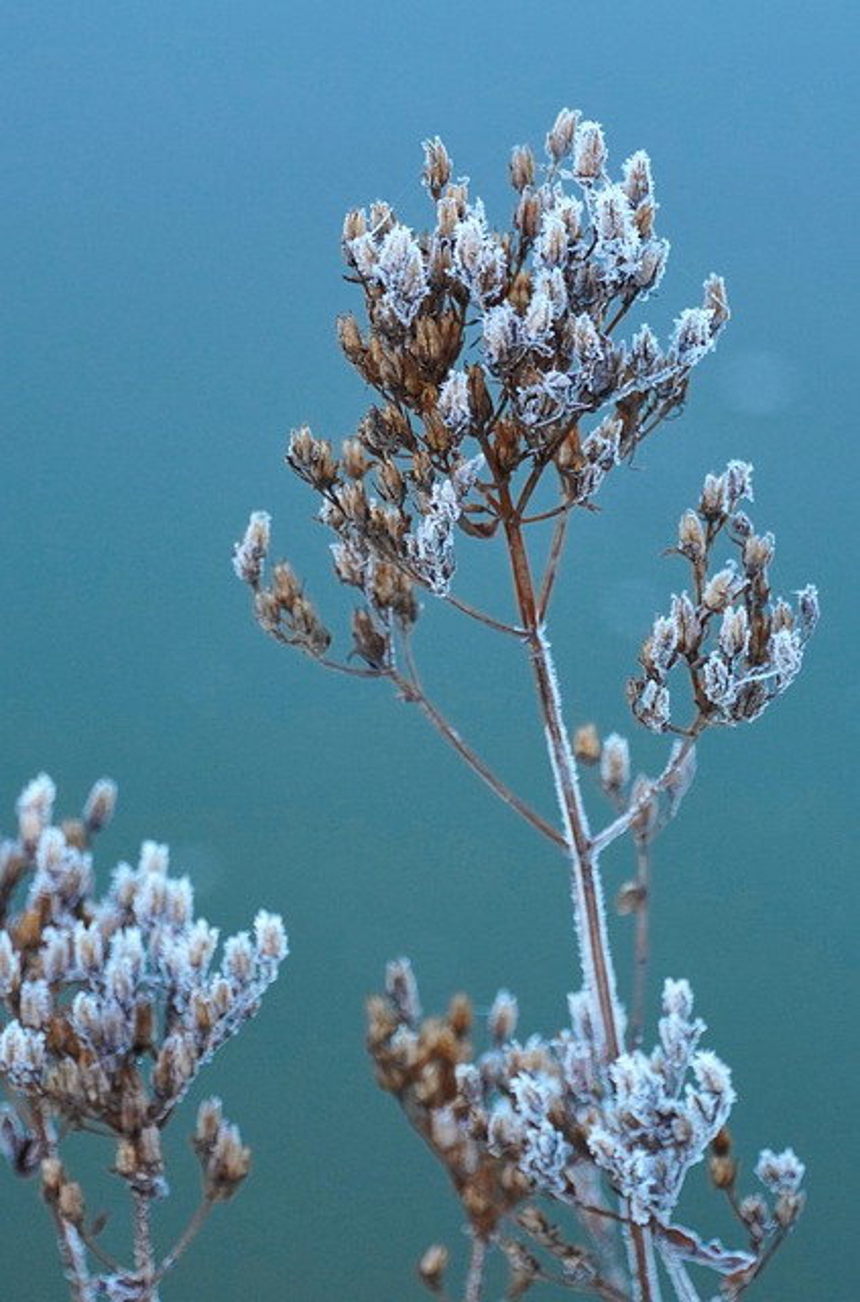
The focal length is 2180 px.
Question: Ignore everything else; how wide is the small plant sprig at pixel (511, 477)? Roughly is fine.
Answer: In reality, the small plant sprig at pixel (511, 477) is 0.07 m wide.

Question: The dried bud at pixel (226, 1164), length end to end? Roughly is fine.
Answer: The longest measurement of the dried bud at pixel (226, 1164) is around 0.01 m.

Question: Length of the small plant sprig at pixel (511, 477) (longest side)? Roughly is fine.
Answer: A ruler laid along the small plant sprig at pixel (511, 477) would read about 0.15 m.

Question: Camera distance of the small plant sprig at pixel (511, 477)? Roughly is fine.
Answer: The camera depth at the small plant sprig at pixel (511, 477) is 0.28 m.

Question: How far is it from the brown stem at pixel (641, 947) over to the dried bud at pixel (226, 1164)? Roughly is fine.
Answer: As the crow flies, the brown stem at pixel (641, 947) to the dried bud at pixel (226, 1164) is 0.07 m.

